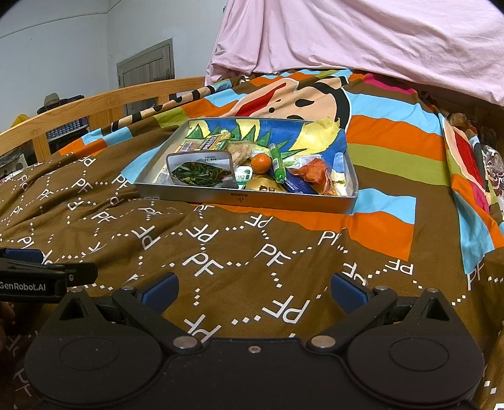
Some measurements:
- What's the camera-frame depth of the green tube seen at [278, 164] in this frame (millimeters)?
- 365 millimeters
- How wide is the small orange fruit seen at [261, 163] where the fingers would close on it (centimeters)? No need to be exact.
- 3 centimeters
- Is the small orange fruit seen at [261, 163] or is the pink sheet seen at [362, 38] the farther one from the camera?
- The pink sheet
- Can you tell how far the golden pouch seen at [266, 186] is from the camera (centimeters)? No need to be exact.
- 35 centimeters
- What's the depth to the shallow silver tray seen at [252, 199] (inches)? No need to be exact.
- 13 inches
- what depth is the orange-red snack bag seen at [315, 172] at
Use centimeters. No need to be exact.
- 36 centimeters
